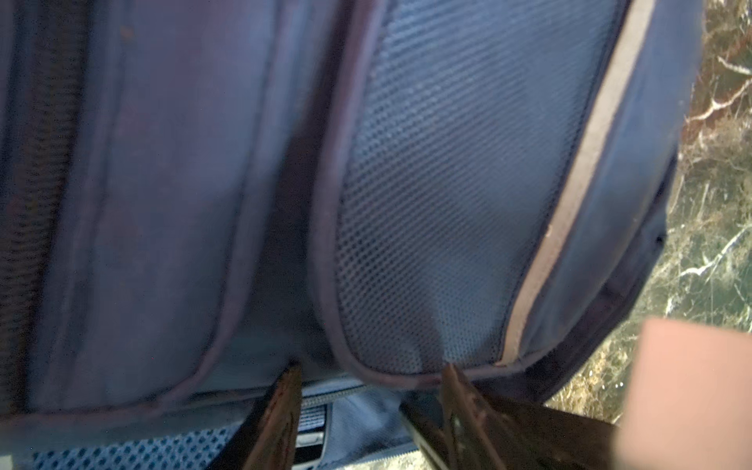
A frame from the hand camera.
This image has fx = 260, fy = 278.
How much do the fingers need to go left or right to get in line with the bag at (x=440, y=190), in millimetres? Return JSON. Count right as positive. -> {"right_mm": 21}
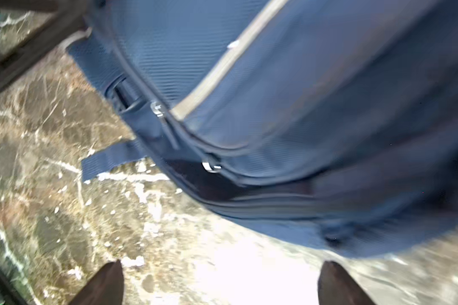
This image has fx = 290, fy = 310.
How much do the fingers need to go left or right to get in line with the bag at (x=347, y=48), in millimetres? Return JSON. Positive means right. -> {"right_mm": 65}
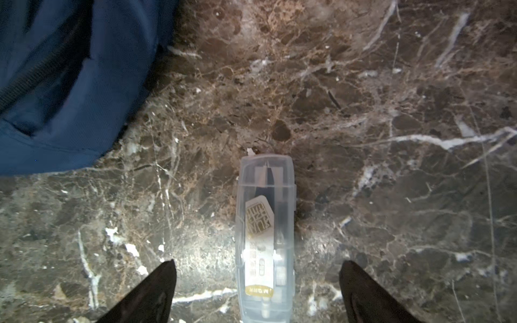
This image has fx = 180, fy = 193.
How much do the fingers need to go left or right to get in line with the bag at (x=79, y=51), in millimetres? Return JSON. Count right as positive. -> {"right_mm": -108}
